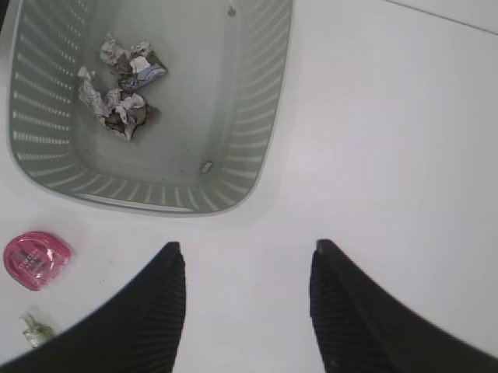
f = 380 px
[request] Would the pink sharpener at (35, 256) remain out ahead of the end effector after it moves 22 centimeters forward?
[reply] nope
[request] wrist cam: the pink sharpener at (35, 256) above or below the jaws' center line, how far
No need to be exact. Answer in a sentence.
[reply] The up/down offset of the pink sharpener at (35, 256) from the tool axis, in the end effector's frame, is 10 centimeters down.
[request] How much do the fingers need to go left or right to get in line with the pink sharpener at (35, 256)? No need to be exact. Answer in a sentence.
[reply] Compared with the fingertips, the pink sharpener at (35, 256) sits off to the side by 15 centimeters left.
